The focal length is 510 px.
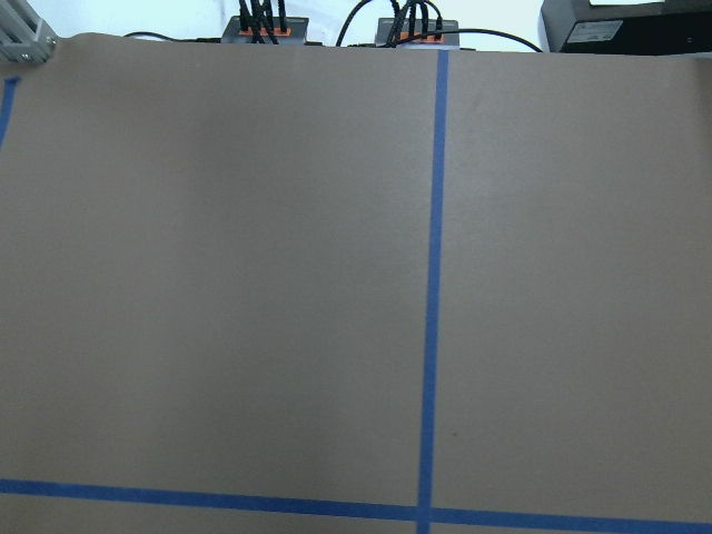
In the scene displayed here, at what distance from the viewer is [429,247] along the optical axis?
42.9 cm

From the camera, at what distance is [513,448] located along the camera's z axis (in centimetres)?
38.5

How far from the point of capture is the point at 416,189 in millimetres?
444

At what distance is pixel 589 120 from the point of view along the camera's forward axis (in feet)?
1.504

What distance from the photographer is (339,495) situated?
37.8cm

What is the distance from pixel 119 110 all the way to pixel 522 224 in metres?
0.375

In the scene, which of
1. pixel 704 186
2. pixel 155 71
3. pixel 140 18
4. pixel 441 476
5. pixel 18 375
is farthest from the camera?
pixel 140 18

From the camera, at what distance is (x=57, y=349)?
41.2 cm

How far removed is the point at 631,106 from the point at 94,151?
485mm

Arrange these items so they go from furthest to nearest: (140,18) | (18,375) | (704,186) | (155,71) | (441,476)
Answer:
1. (140,18)
2. (155,71)
3. (704,186)
4. (18,375)
5. (441,476)

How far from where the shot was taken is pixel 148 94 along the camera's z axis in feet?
1.556

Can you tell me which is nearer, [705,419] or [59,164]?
[705,419]

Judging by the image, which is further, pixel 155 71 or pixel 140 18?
pixel 140 18

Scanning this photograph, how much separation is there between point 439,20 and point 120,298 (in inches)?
16.67

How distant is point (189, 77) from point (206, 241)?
164 mm

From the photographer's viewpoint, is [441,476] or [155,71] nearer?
[441,476]

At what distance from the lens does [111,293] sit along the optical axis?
42.4cm

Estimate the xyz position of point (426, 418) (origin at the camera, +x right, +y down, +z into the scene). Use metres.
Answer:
(0.054, 0.117, 0.392)

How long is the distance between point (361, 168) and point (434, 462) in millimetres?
247

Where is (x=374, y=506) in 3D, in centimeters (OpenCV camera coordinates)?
(1.3, 17.7, 37.6)

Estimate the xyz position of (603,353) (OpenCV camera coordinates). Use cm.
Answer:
(19.4, 6.9, 40.3)

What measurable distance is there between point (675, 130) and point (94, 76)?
53.4cm

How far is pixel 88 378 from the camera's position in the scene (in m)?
0.405
